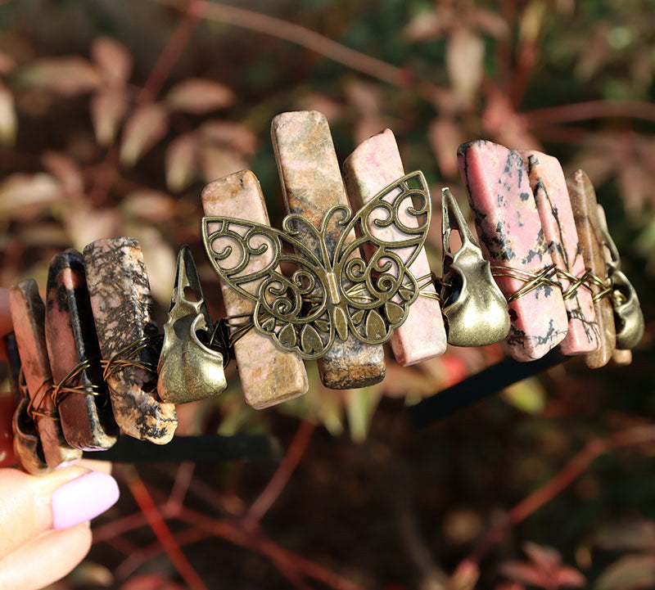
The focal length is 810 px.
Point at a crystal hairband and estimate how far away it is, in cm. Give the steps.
Location: (399, 283)
Endpoints: (42, 381), (607, 246)
Size in pixels = sqrt((607 - 42)**2 + (381 - 246)**2) = 581 px
Real size ~ 11.5 cm
Depth = focal length * real size / size in pixels = 810 * 11.5 / 581 = 16.0 cm
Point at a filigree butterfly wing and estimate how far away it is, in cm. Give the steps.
Location: (382, 258)
Endpoints: (361, 340), (407, 174)
Size in pixels = sqrt((407 - 361)**2 + (340 - 174)**2) = 172 px
Real size ~ 3.4 cm
Depth = focal length * real size / size in pixels = 810 * 3.4 / 172 = 16.0 cm
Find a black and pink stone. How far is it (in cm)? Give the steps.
Location: (513, 243)
Endpoints: (481, 140), (544, 353)
Size in pixels = sqrt((544 - 481)**2 + (353 - 140)**2) = 222 px
Real size ~ 4.5 cm
Depth = focal length * real size / size in pixels = 810 * 4.5 / 222 = 16.4 cm
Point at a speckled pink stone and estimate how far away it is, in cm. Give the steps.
Location: (313, 204)
Endpoints: (295, 113), (357, 385)
Size in pixels = sqrt((357 - 295)**2 + (385 - 113)**2) = 279 px
Real size ~ 5.5 cm
Depth = focal length * real size / size in pixels = 810 * 5.5 / 279 = 16.0 cm
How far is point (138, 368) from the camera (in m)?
0.160
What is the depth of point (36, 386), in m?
0.174
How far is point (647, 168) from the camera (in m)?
0.238
